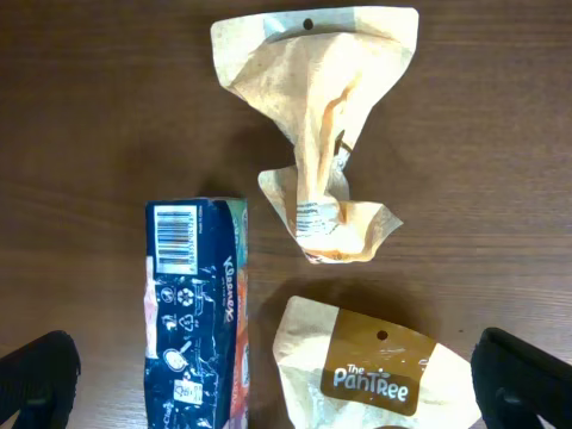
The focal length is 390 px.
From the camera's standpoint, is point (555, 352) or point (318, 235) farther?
point (555, 352)

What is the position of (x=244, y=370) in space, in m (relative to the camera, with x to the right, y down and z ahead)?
(-0.033, 0.124, 0.308)

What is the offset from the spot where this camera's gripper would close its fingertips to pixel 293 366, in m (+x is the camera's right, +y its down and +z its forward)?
(0.006, 0.078, 0.189)

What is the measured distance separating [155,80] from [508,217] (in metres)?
0.309

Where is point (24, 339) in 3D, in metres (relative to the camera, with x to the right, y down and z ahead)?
(-0.253, 0.121, 0.371)

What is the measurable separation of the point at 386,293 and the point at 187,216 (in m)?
0.163

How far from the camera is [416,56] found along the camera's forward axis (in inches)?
11.65

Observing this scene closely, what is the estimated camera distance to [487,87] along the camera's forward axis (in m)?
0.286

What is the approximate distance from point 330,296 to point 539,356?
0.240 metres

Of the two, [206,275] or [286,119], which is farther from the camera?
[286,119]

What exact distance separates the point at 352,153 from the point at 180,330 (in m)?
0.183

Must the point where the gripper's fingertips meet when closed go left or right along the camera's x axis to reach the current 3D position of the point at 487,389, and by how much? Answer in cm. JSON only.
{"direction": "right", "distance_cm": 4.8}

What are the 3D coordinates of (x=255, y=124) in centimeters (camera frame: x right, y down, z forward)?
(-2.5, -7.5, 32.2)

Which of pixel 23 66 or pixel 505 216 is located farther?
pixel 23 66

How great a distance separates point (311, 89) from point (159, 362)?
21.4 cm

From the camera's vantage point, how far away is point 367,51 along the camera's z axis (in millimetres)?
264

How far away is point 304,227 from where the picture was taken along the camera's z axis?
0.246 m

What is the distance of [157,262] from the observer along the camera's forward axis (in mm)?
262

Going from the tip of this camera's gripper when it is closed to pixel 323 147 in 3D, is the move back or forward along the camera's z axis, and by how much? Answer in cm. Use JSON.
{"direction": "forward", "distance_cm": 16.1}

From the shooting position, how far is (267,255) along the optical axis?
1.056 feet

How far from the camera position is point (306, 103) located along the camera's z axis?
9.96 inches

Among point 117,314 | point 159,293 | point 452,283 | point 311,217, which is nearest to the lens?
point 311,217

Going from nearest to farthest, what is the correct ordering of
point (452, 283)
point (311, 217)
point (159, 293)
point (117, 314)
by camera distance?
point (311, 217)
point (159, 293)
point (452, 283)
point (117, 314)

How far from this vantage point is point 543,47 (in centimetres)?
27.8

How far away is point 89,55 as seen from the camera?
35.3 centimetres

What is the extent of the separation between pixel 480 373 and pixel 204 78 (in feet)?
1.009

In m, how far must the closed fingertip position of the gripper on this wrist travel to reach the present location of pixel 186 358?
0.189
